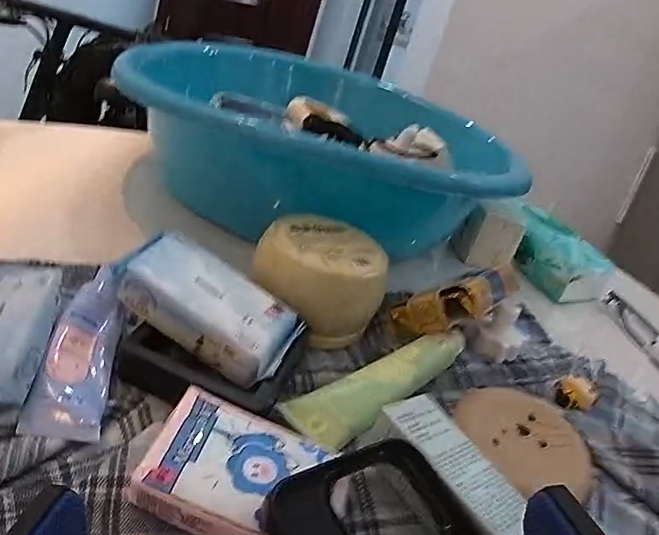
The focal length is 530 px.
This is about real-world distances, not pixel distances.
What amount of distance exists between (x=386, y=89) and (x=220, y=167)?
299mm

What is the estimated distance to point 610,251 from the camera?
1888 mm

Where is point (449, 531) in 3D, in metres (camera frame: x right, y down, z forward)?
(0.047, 0.099, 0.180)

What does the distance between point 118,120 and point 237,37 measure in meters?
3.134

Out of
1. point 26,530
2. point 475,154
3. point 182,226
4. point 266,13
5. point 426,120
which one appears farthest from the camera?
point 266,13

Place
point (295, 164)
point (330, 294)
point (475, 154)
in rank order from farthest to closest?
point (475, 154), point (295, 164), point (330, 294)

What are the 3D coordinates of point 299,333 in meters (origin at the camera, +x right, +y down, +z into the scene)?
(-0.014, 0.031, 0.245)

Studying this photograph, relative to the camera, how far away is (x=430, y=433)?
0.209m

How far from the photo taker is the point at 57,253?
11.49 inches

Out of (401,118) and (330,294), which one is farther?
(401,118)

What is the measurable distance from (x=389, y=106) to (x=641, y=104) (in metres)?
1.555

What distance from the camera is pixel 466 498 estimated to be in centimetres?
18.3

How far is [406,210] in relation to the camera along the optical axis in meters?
0.323

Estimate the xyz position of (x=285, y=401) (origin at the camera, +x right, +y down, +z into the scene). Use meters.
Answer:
(-0.020, 0.061, 0.237)

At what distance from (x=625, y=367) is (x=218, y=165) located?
347 mm

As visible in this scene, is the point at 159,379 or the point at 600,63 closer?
the point at 159,379

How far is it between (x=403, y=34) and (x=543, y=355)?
2234 mm

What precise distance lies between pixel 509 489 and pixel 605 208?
193.5 cm

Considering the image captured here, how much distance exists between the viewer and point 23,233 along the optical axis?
0.302 meters

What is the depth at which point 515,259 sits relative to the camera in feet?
1.546

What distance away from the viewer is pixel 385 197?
1.019 ft

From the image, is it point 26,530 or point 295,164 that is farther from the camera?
point 295,164

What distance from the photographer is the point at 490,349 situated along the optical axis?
317mm
